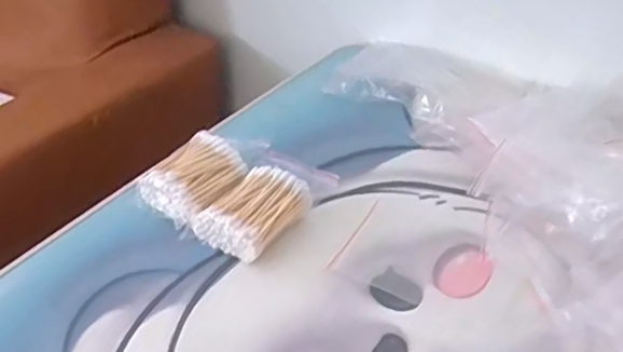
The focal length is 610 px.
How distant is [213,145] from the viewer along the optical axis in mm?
498

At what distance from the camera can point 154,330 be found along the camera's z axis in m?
0.406

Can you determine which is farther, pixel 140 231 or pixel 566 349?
pixel 140 231

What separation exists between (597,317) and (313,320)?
0.176 metres

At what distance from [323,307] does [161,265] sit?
0.407ft

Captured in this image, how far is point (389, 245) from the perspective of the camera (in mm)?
456

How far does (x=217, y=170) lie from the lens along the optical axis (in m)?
0.486

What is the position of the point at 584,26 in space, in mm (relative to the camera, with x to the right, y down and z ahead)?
(430, -235, 966)

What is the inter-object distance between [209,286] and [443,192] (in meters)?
0.202

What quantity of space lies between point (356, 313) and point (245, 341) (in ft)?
0.248

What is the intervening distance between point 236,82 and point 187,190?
0.376 metres

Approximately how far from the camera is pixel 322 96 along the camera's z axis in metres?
0.598

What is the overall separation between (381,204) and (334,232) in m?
0.050

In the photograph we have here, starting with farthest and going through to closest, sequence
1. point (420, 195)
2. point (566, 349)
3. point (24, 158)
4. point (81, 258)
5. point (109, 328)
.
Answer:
point (24, 158)
point (420, 195)
point (81, 258)
point (109, 328)
point (566, 349)

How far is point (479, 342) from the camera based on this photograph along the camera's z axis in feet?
1.273

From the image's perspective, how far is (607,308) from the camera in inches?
14.63

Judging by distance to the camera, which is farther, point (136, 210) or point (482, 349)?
point (136, 210)

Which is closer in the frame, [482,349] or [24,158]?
[482,349]

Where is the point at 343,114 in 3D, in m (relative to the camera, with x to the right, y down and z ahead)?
(0.030, -0.057, 0.578)

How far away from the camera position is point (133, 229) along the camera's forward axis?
468 millimetres

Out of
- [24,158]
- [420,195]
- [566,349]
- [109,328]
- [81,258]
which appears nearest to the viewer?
[566,349]

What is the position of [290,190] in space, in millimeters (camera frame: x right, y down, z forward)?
(-16, 11, 458)

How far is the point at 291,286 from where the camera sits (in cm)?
43.0
